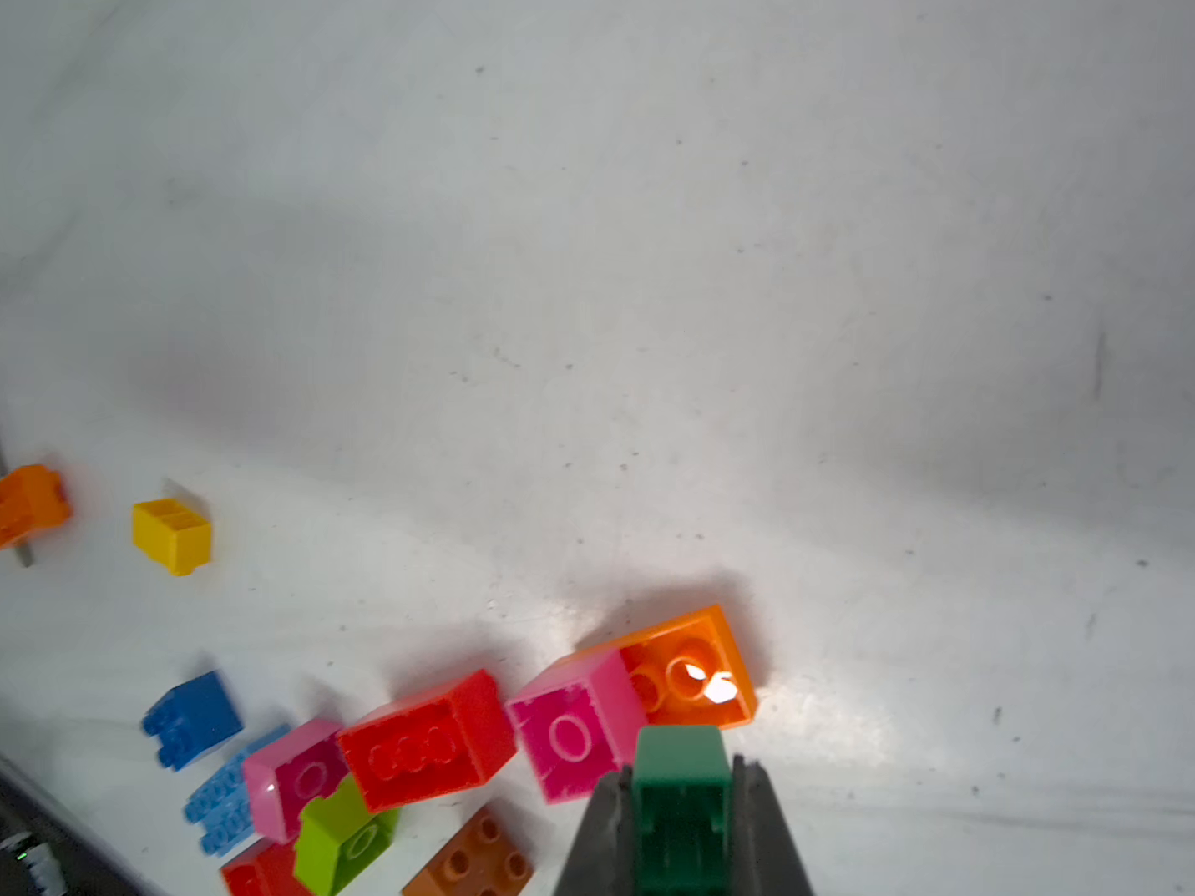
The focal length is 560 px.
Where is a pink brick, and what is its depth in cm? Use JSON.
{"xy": [577, 711], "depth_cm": 16.1}
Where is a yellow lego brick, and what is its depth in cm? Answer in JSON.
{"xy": [170, 531], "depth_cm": 24.6}
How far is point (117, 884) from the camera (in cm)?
33.7
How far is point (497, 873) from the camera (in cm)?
20.7
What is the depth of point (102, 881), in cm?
34.3
